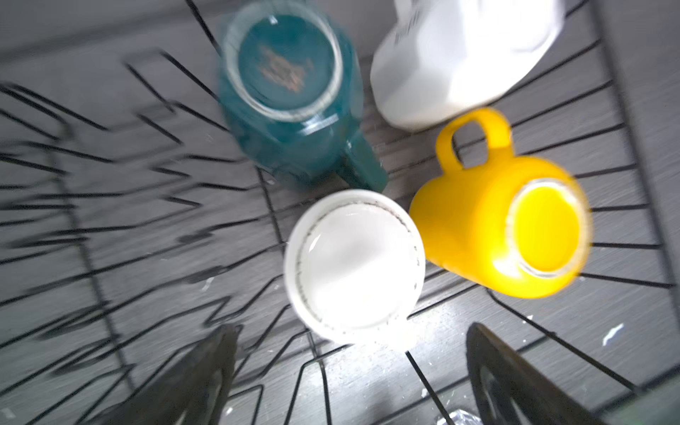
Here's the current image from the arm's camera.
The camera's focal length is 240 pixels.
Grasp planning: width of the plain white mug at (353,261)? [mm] 83 mm
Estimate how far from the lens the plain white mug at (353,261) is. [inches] 5 in
